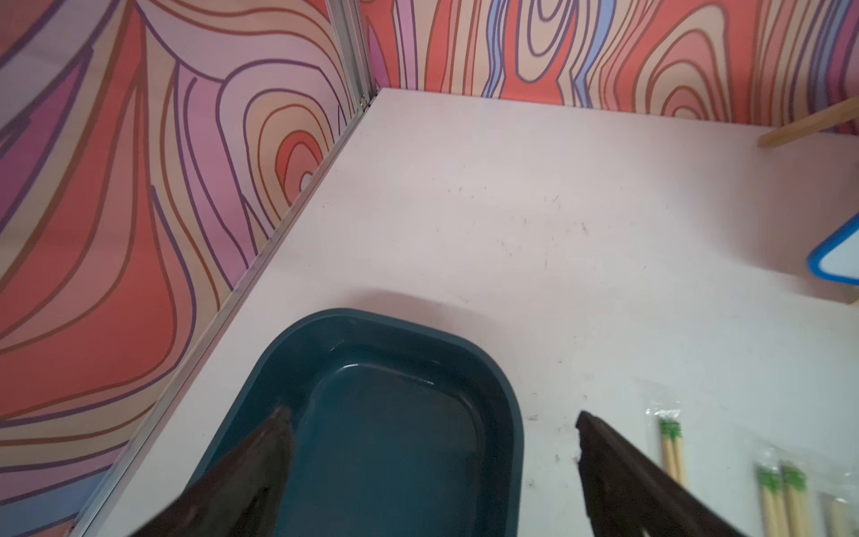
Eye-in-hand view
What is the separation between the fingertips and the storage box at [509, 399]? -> 8.4 centimetres.
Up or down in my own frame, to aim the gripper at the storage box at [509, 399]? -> Down.
